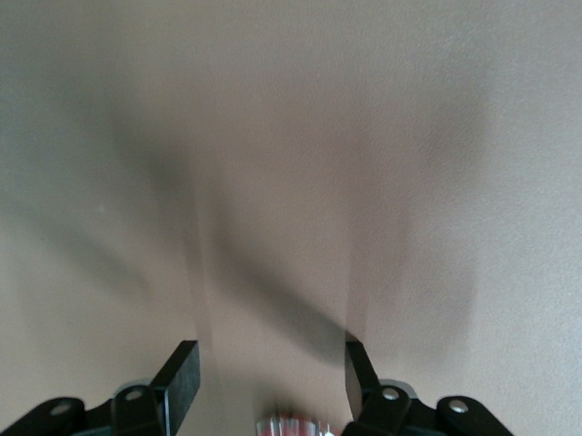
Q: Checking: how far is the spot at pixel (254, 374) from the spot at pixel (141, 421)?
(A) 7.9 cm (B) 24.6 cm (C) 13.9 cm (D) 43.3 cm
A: (A) 7.9 cm
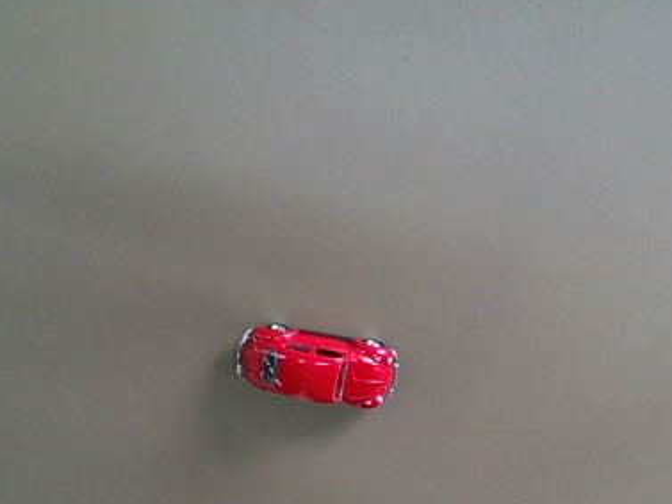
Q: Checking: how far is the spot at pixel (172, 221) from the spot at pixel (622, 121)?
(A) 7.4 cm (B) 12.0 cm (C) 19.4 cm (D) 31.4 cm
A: (D) 31.4 cm
